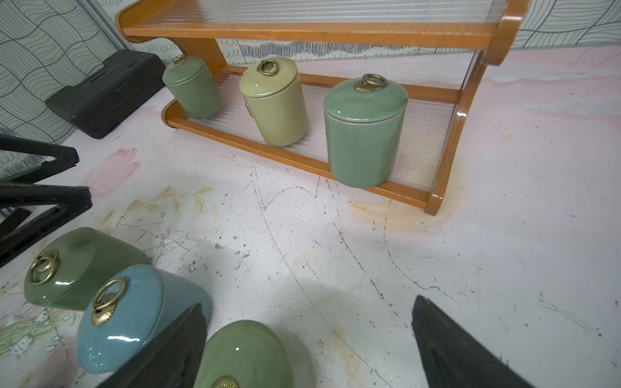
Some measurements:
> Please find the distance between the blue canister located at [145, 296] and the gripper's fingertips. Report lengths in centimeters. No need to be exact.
The gap is 16 centimeters.
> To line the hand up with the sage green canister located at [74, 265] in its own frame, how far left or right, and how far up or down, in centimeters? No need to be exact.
It's 23 centimeters left and 7 centimeters down in the gripper's frame.
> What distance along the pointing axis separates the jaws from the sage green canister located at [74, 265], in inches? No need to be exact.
4 inches forward.
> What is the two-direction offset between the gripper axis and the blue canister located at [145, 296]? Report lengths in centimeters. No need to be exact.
To center the blue canister located at [145, 296] on the tool axis, the gripper moves 13 centimeters left and 6 centimeters down.
